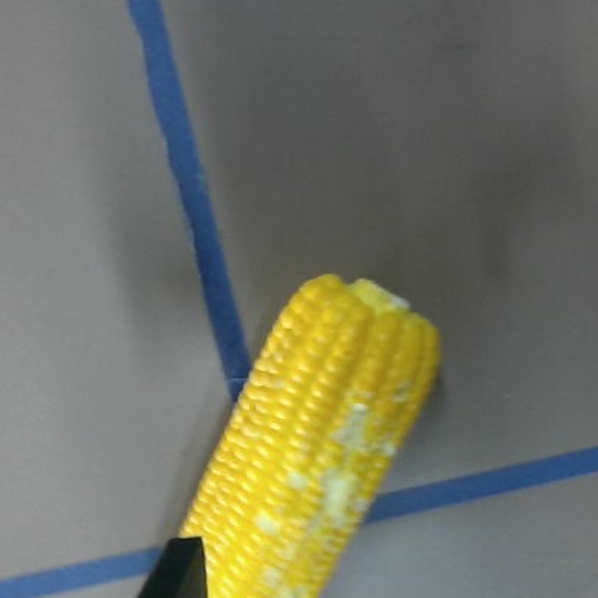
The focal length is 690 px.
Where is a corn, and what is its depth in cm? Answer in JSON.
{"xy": [343, 375], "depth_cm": 20.1}
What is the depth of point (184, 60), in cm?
22.1
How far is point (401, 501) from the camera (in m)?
0.254
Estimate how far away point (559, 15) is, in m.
0.226
